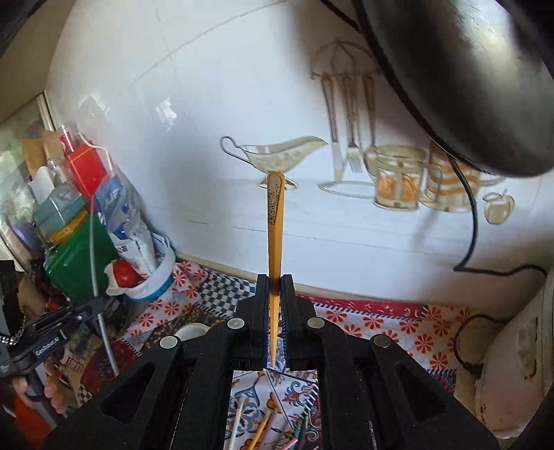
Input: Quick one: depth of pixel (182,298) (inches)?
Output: 18.9in
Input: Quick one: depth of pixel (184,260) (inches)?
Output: 21.5in
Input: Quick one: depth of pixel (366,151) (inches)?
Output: 7.3in
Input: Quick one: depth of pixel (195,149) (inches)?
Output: 11.0in
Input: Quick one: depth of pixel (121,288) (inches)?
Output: 16.2in
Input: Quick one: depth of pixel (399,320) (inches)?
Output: 12.6in
